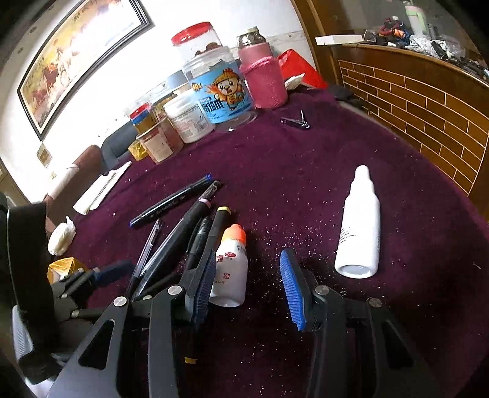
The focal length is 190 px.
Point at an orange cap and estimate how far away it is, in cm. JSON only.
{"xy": [235, 234], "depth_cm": 14.9}
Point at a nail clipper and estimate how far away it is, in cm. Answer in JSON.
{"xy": [295, 121], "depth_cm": 26.1}
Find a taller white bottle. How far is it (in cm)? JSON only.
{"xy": [361, 227], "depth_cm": 10.5}
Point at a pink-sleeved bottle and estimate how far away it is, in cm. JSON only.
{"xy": [264, 80], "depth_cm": 29.8}
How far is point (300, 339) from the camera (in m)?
0.095
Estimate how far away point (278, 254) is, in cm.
14.4
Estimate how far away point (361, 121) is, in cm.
14.8
